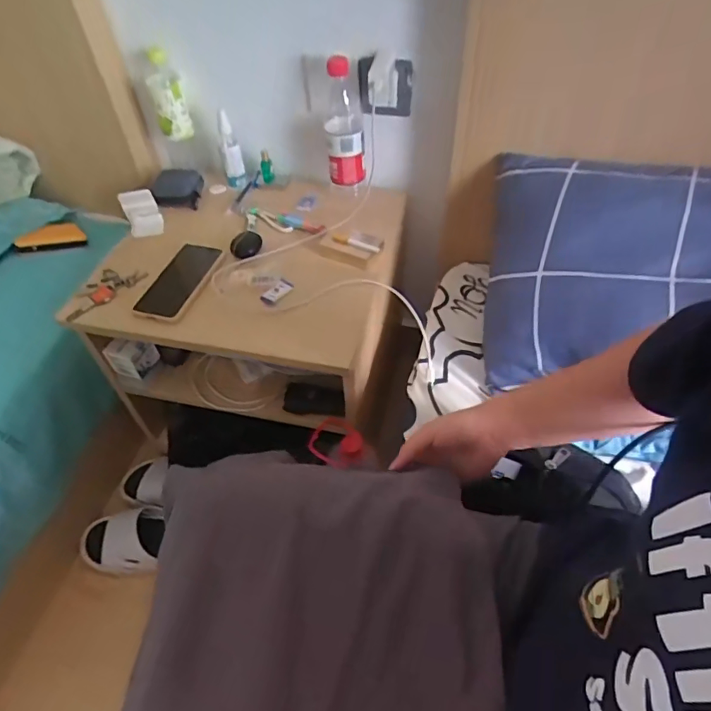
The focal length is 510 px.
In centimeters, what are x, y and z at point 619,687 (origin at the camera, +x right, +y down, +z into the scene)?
(12.2, 15.3, 23.6)

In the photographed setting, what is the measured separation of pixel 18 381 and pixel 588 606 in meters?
0.85

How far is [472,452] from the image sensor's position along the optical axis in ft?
1.72

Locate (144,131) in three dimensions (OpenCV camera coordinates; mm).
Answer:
(-399, -423, 963)

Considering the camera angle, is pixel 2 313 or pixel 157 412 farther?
pixel 157 412

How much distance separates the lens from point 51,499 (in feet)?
2.92

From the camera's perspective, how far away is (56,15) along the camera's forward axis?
0.80 metres

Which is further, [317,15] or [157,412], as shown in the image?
[157,412]

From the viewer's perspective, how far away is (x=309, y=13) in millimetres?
754

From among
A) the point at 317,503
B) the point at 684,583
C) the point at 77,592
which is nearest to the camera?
the point at 684,583

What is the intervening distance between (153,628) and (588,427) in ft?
1.38

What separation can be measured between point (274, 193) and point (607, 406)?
0.69 meters

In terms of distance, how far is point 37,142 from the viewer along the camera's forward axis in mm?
1060

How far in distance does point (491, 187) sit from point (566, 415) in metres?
0.42

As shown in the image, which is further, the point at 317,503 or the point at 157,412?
the point at 157,412

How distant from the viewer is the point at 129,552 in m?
0.93

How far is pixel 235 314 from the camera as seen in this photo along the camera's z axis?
0.73 meters

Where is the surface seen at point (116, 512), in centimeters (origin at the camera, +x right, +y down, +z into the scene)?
(-48.2, 31.6, 102.7)

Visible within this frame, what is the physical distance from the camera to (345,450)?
0.77 m

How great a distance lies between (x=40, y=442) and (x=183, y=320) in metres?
0.36

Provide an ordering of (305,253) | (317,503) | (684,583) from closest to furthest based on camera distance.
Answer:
(684,583)
(317,503)
(305,253)

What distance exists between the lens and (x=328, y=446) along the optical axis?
0.96 m

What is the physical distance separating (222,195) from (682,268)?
0.78 m
